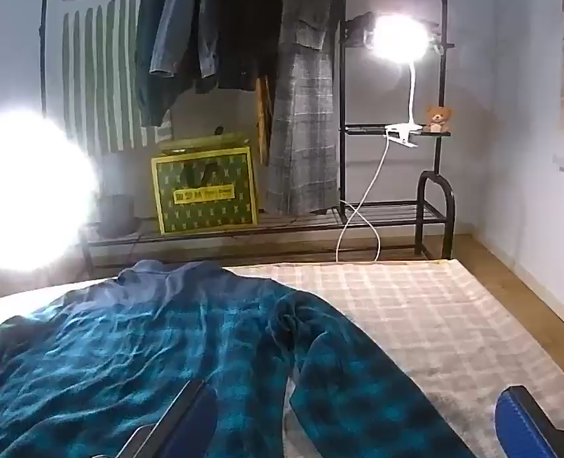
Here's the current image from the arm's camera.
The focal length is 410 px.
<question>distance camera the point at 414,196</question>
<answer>69.3 inches</answer>
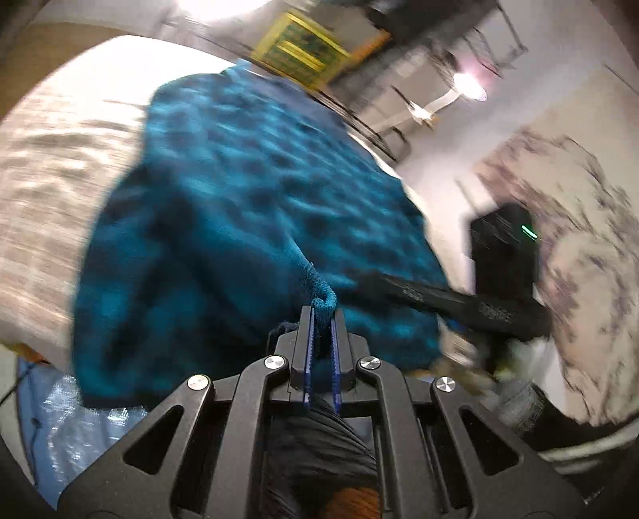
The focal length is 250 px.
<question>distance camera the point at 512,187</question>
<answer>42.5 inches</answer>
